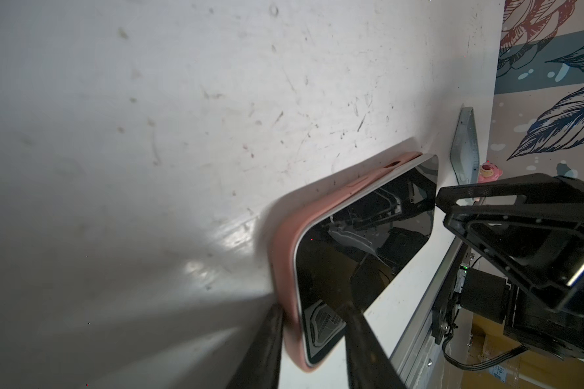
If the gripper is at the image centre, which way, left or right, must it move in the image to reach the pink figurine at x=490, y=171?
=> right
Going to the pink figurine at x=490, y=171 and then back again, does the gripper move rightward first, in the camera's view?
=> yes
